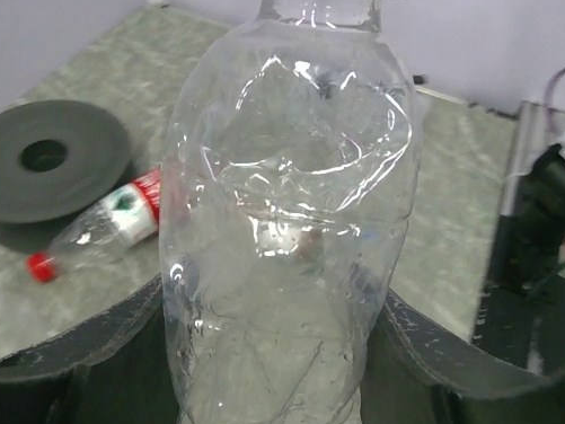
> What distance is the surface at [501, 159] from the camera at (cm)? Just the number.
72.1
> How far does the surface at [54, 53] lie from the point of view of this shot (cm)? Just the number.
77.4
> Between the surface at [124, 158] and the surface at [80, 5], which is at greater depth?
surface at [80, 5]
